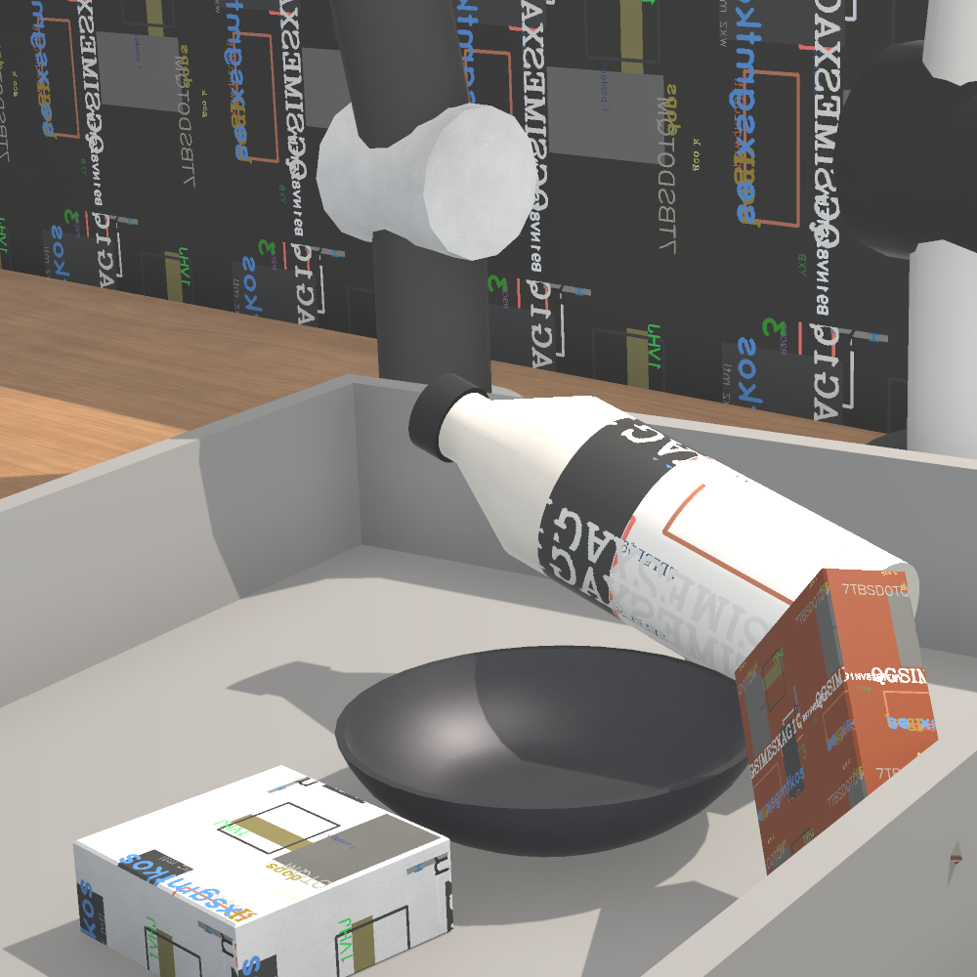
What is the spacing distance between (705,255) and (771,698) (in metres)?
0.594

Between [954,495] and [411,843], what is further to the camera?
[954,495]

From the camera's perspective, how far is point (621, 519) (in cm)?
82.7

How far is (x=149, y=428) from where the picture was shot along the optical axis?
50.39 inches

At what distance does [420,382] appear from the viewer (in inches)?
44.86

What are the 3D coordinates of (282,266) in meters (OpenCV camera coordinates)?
(-0.124, -0.134, 1.498)

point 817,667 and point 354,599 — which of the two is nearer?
point 817,667

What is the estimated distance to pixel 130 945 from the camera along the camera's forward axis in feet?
2.311

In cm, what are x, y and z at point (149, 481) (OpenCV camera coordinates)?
(-13.0, -0.3, 95.1)

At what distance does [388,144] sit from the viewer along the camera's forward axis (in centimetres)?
110.7

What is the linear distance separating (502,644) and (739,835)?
193 mm

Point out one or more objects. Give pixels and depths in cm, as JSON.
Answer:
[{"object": "bottle", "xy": [637, 518], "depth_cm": 82.4}]

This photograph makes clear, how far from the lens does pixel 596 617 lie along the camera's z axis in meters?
0.970

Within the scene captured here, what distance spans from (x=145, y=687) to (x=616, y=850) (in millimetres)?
227

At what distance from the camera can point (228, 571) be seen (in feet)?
3.273

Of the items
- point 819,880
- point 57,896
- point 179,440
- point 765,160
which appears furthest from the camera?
point 765,160

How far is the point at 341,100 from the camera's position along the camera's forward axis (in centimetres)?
142.9

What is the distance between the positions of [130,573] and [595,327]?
0.449m
